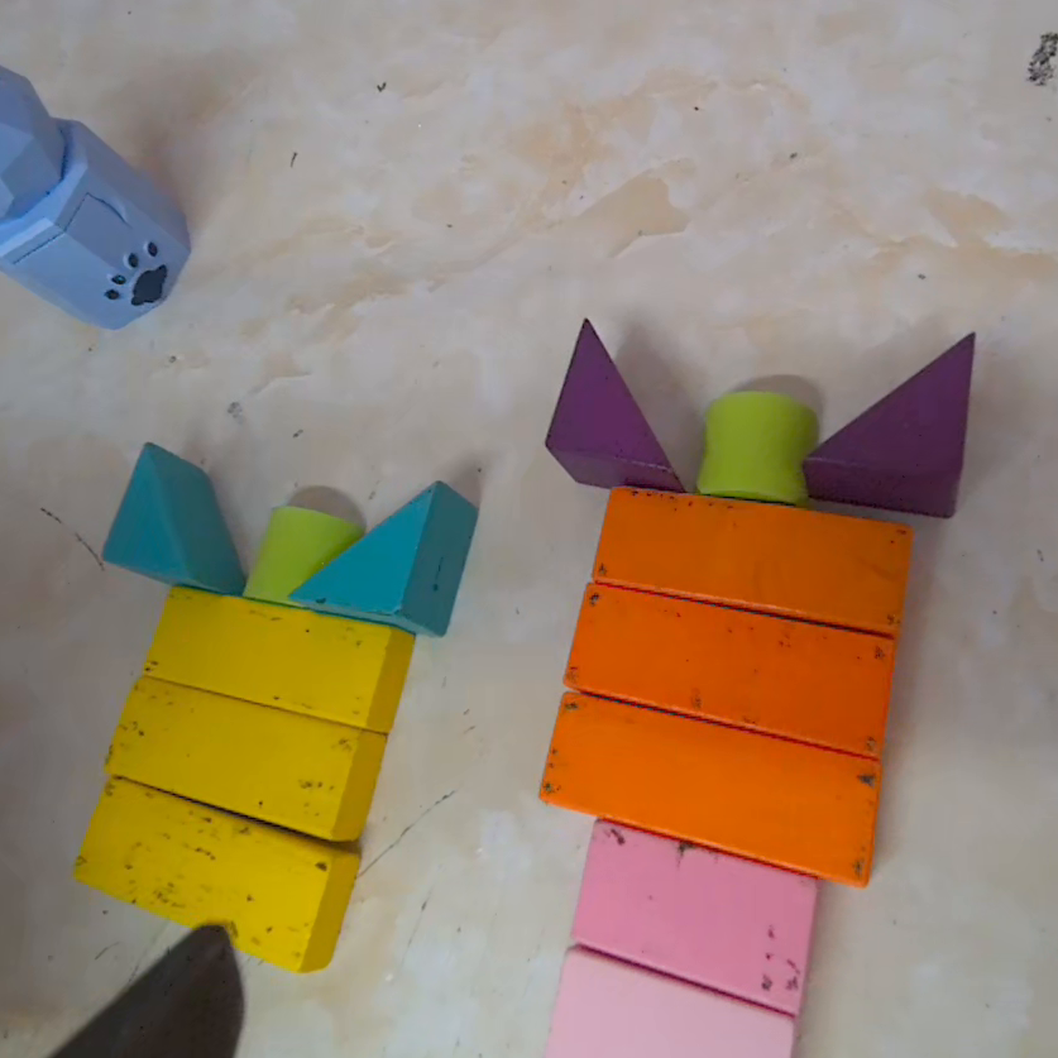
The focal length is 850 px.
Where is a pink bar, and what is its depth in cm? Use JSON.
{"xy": [697, 913], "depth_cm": 21.3}
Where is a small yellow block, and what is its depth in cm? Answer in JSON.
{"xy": [276, 655], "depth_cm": 27.0}
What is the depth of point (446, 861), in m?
0.249
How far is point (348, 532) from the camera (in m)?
0.288
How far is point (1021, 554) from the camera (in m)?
0.236
